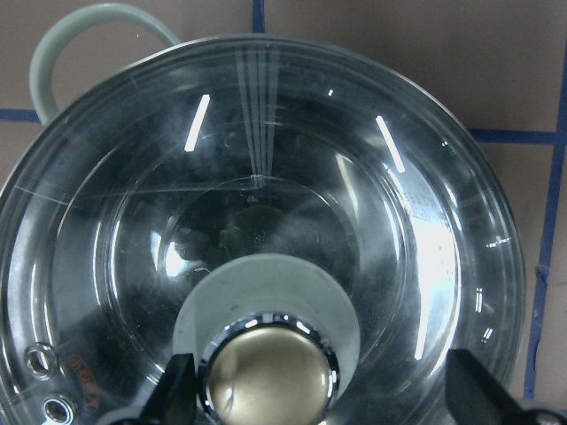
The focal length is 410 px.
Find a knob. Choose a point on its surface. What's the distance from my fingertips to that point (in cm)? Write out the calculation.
Where the fingertips would meet: at (317, 361), depth ≈ 16.0 cm
Knob: at (270, 376), depth ≈ 12.7 cm
Ahead = object depth − fingertip depth = 12.7 − 16.0 = -3.3 cm
Right of the fingertips ≈ -1.7 cm
Down from the fingertips ≈ -0.7 cm
Straight-line distance = √(ahead² + right² + down²) = √((-3.3)² + (-1.7)² + (-0.7)²) = 3.8 cm
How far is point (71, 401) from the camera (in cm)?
19.3
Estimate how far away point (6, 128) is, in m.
0.293
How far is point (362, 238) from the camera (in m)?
0.250
